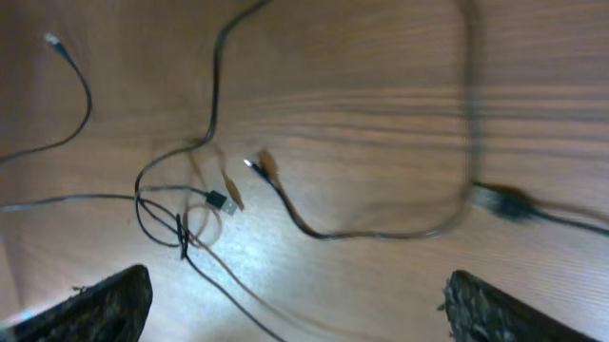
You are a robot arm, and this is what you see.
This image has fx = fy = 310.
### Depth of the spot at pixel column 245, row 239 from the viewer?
0.296m from the camera.

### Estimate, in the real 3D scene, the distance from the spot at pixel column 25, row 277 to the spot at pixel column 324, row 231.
They're about 0.740m apart.

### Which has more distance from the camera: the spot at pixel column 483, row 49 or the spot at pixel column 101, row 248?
The spot at pixel column 101, row 248 lies farther out.

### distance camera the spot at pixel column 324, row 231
Estimated at 0.249m.

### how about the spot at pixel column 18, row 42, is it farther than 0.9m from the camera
no

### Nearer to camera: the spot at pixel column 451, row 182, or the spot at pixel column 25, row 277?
I'd say the spot at pixel column 451, row 182.

